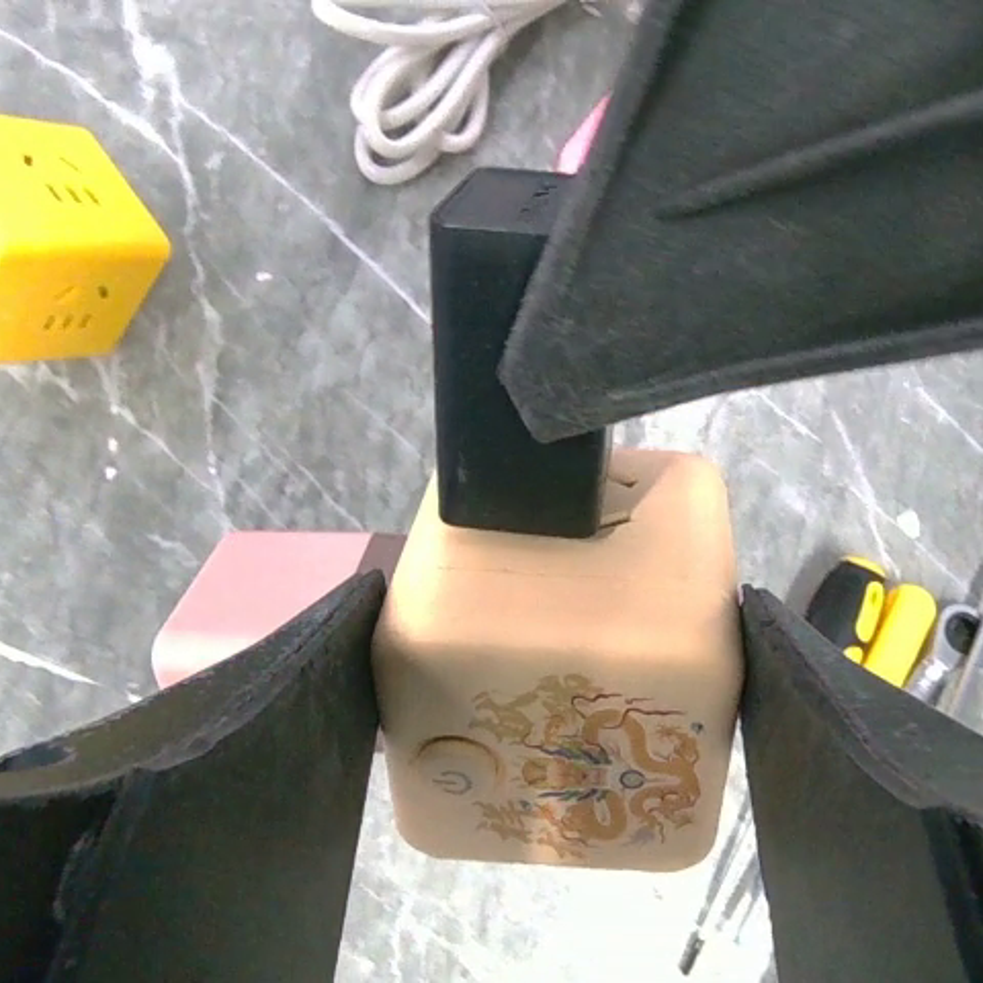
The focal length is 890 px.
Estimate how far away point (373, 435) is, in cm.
33.6
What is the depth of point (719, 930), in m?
0.312
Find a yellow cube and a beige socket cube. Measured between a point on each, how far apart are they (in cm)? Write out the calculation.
Yellow cube: pixel (7, 236), depth ≈ 25.4 cm
Beige socket cube: pixel (553, 650), depth ≈ 12.5 cm
Difference in the image plane ≈ 19.2 cm
Depth difference = 25.4 − 12.5 = 12.9 cm
Total distance = √(difference in the image plane² + depth difference²) = √(19.2² + 12.9²) = 23.1 cm
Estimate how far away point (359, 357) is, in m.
0.342
